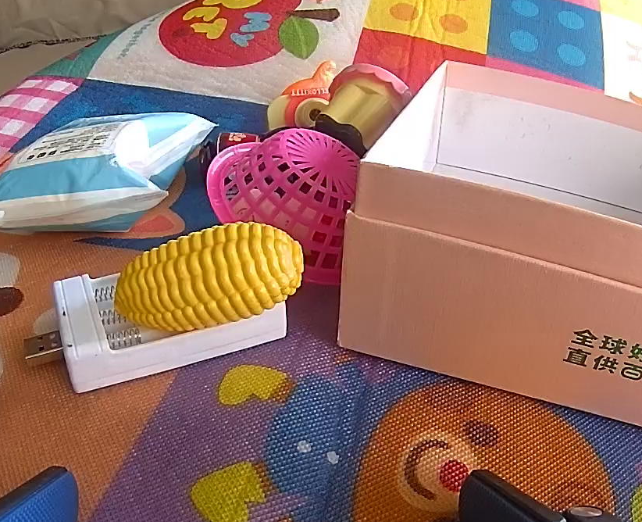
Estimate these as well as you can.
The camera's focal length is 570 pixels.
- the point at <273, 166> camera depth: 0.23 metres
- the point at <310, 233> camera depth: 0.23 metres
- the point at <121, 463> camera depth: 0.15 metres
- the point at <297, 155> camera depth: 0.23 metres
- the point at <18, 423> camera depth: 0.16 metres
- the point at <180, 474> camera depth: 0.15 metres
